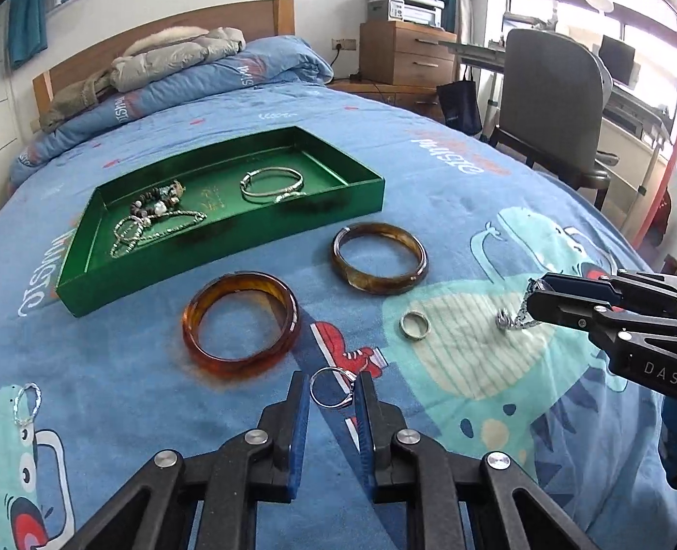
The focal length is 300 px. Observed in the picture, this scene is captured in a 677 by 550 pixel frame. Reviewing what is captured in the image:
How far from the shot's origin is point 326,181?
32.2 cm

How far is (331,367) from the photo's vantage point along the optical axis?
16.4cm

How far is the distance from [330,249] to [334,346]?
88mm

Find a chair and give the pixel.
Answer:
(552, 97)

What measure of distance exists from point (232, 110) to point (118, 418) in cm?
80.6

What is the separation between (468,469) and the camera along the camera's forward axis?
6.0cm

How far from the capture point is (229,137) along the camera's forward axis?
1.623 ft

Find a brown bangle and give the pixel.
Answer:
(379, 257)

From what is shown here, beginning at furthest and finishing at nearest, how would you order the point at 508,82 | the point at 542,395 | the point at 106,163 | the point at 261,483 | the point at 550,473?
the point at 508,82, the point at 106,163, the point at 542,395, the point at 550,473, the point at 261,483

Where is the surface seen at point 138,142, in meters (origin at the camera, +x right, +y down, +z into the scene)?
(-0.487, -0.342, 0.562)

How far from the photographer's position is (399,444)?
0.234 ft

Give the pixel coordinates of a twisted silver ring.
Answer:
[28, 403]

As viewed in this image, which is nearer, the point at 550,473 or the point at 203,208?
the point at 550,473

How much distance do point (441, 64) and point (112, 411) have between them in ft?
6.878

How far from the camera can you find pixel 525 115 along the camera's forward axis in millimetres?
789

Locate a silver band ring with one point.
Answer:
(414, 325)

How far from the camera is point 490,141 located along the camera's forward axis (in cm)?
99.7

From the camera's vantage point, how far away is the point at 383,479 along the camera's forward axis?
0.062 meters

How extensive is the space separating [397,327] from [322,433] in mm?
82

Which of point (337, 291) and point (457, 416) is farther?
point (337, 291)

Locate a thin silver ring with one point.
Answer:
(332,394)

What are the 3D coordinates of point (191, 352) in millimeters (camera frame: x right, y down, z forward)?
(-89, 46, 161)

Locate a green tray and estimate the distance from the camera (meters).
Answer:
(218, 236), 0.213 meters
